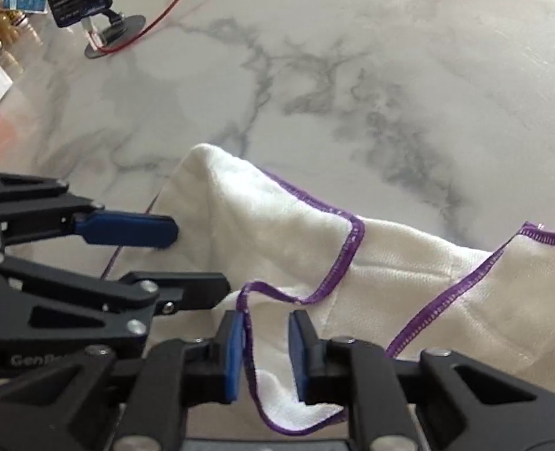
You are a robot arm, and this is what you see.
Compute the depth of pixel (99, 376) in camera coordinates. Roughly is fine. Tell me briefly.
Along the camera's viewing axis, pixel (99, 376) is 75 millimetres out.

Say whether pixel (407, 66) sits closer to the lens than pixel (261, 231) does.
no

Can you tell me whether pixel (3, 90) or pixel (151, 202) is closer to the camera? Tell me briefly.
Pixel (3, 90) and pixel (151, 202) differ in depth, and the closer of them is pixel (151, 202).

What's the depth to pixel (425, 211)? Roughly is fine. Tell me briefly.
The distance from the camera to pixel (425, 211) is 214 millimetres.

Estimate the true distance between pixel (99, 376) and pixel (3, 90). Roughly is fine. Tell me briefly.
The real-world distance between pixel (99, 376) and pixel (3, 90) is approximately 552 millimetres.

